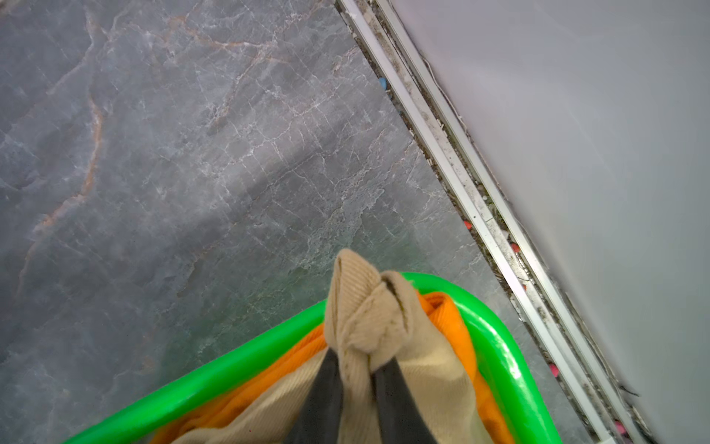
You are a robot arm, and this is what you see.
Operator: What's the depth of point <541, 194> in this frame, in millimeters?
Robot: 215 mm
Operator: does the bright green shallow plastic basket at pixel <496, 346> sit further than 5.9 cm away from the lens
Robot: yes
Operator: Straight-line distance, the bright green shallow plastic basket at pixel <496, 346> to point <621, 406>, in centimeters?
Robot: 31.6 cm
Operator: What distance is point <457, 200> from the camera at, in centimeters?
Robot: 24.1 cm
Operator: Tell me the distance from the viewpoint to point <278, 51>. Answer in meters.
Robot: 0.212 m
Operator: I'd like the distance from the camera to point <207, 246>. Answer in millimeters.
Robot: 223 mm
